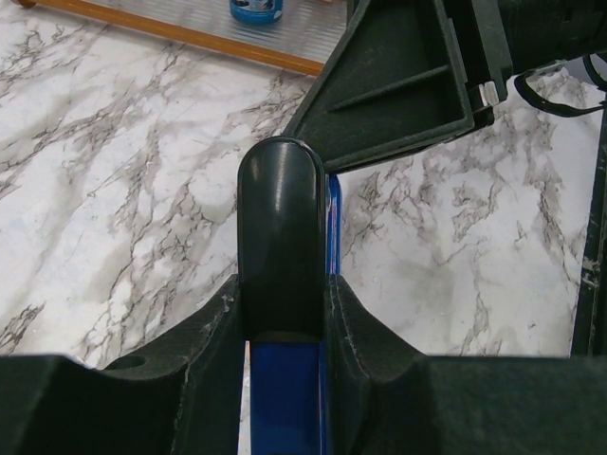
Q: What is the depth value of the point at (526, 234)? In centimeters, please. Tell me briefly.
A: It's about 38.4cm away.
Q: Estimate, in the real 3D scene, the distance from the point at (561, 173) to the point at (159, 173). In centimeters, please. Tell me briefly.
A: It's about 41.2cm.
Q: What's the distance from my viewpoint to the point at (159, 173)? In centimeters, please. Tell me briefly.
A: Maybe 37.8cm.
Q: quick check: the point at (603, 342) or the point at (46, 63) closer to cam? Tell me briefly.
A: The point at (603, 342), by the look of it.
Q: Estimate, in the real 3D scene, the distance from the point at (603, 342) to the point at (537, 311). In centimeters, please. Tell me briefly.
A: Just about 5.6cm.
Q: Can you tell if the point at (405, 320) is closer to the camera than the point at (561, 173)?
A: yes
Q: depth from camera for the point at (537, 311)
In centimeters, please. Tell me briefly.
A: The point at (537, 311) sits about 34.1cm away.
